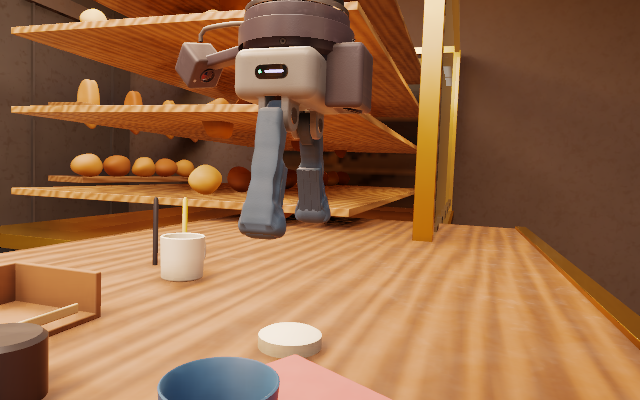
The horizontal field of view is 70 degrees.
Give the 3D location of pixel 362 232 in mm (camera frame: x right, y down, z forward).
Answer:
(143, 109, 1537)

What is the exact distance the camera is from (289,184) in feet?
9.313

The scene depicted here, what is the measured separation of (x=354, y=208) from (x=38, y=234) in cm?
134.6

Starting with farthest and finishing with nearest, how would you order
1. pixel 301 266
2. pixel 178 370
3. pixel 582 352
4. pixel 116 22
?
pixel 116 22 > pixel 301 266 > pixel 582 352 > pixel 178 370

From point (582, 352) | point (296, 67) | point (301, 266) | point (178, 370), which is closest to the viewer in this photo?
point (296, 67)

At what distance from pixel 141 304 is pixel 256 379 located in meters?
0.374

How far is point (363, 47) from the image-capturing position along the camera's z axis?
0.251 m

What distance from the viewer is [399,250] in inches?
47.24

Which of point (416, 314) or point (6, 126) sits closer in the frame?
point (416, 314)

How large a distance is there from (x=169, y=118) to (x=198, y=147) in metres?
3.244

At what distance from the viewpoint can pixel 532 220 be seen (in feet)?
13.502

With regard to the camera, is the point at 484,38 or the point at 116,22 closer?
the point at 116,22

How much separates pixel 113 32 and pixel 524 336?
6.187 ft

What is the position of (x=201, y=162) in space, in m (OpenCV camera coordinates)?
(-1.323, -0.419, 5.096)

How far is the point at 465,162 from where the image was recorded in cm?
426.3

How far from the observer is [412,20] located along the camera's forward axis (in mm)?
4345

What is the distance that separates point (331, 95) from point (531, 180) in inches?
168.85

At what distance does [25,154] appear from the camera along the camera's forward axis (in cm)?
410.1

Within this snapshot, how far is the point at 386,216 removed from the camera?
132.03 inches

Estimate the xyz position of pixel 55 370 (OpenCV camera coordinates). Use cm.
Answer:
(-25.1, 16.2, 43.4)

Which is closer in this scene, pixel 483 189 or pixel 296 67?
pixel 296 67

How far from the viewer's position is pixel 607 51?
3.879 meters

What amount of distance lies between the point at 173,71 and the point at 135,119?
641mm
